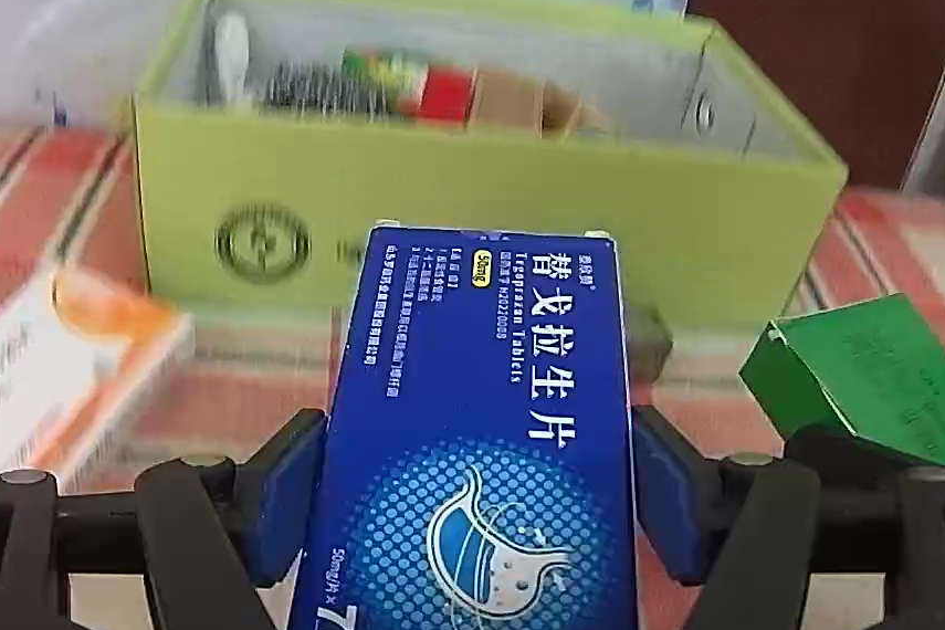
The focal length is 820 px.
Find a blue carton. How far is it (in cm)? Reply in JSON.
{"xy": [473, 490], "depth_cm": 12.7}
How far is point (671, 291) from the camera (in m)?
0.334
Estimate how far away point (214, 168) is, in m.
0.275
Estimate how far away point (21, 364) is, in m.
0.239
